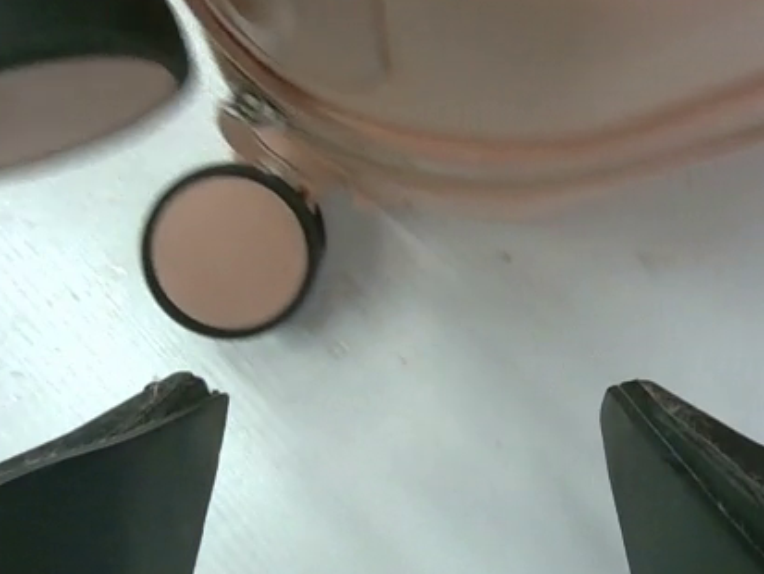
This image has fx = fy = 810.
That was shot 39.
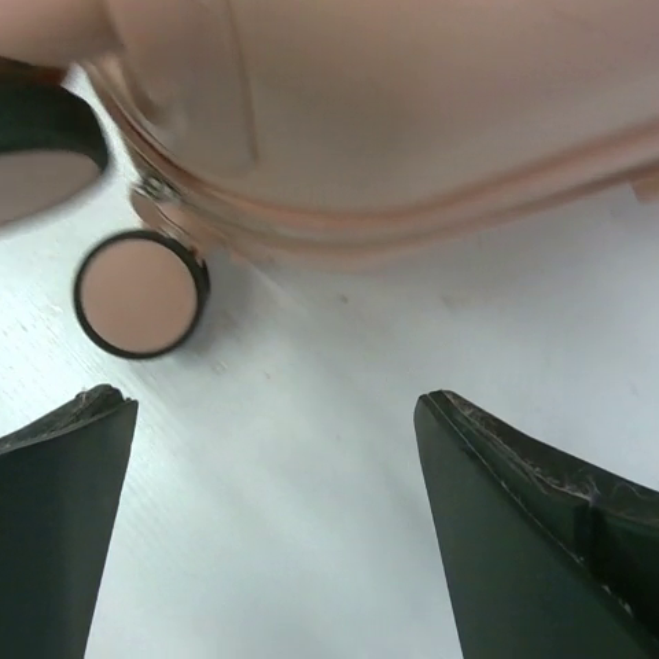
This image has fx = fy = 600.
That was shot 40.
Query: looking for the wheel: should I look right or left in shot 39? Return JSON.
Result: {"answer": "left"}
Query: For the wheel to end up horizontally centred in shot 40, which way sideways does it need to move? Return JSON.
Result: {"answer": "right"}
